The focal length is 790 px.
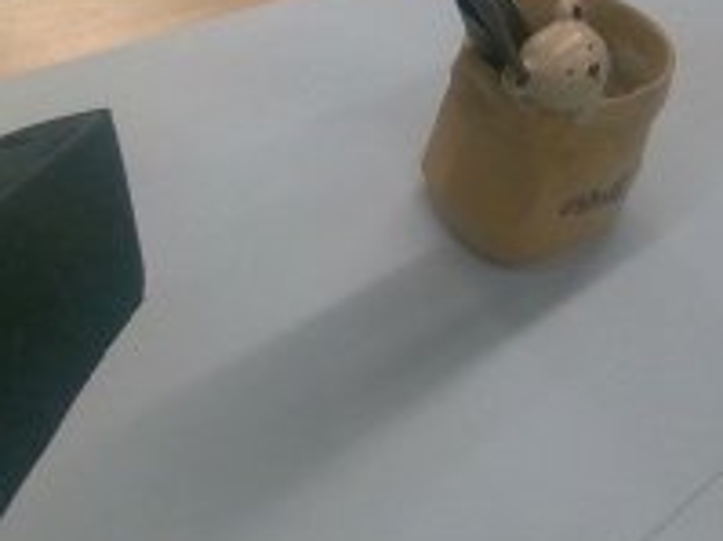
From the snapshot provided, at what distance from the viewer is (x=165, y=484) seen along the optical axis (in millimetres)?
245

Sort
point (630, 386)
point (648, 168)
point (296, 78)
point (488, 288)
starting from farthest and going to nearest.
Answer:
point (296, 78) → point (648, 168) → point (488, 288) → point (630, 386)

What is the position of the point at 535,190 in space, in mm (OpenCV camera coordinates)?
(60, -27, 265)

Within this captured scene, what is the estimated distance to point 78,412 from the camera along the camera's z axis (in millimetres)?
259

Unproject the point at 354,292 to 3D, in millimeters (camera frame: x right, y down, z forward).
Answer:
(-2, 8, 290)

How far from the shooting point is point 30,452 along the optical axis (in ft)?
0.25

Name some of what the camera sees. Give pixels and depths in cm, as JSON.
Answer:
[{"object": "small tan cup", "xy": [543, 147], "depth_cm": 25.1}]

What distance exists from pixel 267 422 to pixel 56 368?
0.18 metres

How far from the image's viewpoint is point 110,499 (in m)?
0.24

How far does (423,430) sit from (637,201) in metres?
0.14

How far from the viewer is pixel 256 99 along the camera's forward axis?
353 mm

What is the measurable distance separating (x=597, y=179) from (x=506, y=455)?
0.10 meters

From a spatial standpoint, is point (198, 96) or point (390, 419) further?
point (198, 96)

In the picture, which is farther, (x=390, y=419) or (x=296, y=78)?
(x=296, y=78)

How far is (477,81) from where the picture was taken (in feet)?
0.84

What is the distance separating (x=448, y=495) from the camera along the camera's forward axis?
0.24m

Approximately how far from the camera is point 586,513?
241 millimetres

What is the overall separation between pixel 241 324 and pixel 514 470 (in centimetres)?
10.4
